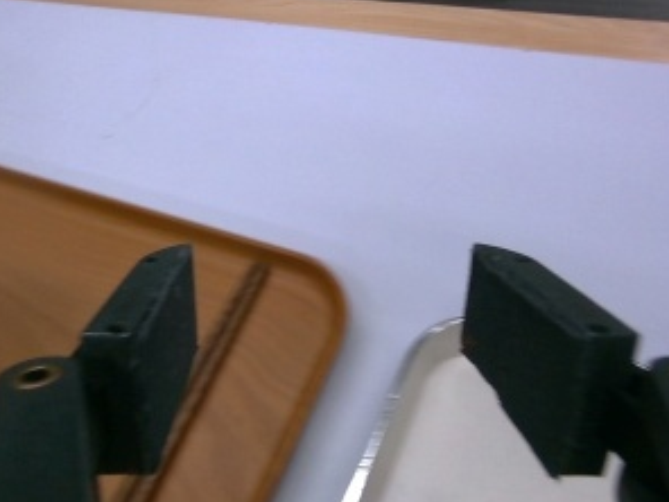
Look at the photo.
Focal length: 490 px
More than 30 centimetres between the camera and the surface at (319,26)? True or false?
True
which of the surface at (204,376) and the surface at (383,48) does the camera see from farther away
The surface at (383,48)
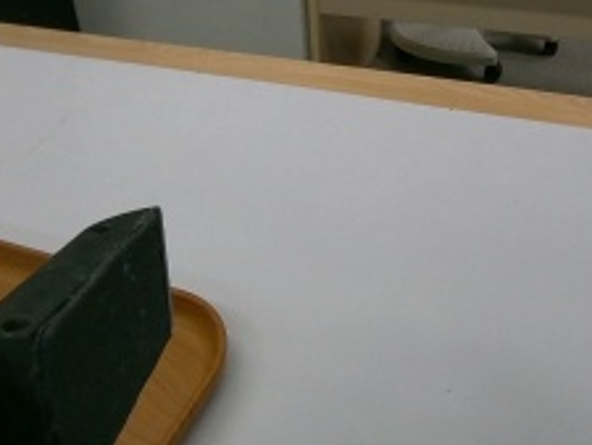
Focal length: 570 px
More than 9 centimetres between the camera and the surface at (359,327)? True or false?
True
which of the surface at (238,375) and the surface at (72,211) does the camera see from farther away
The surface at (72,211)
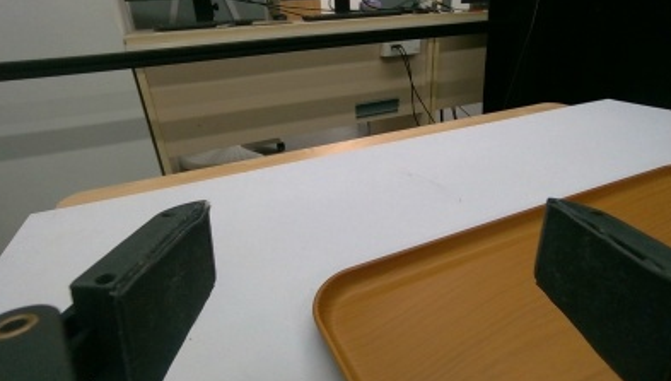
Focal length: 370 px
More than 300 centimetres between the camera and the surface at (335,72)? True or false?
False
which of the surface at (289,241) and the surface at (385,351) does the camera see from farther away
The surface at (289,241)
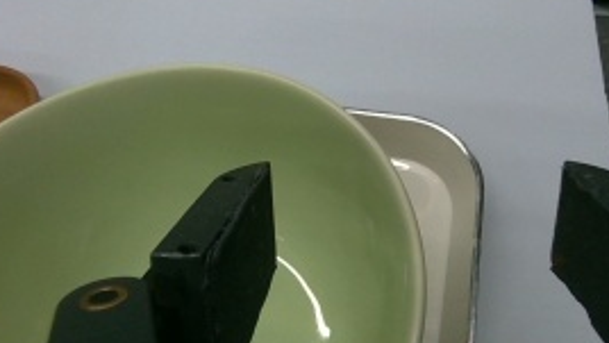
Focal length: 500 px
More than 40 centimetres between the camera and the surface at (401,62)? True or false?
False
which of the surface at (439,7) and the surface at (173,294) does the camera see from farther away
The surface at (439,7)
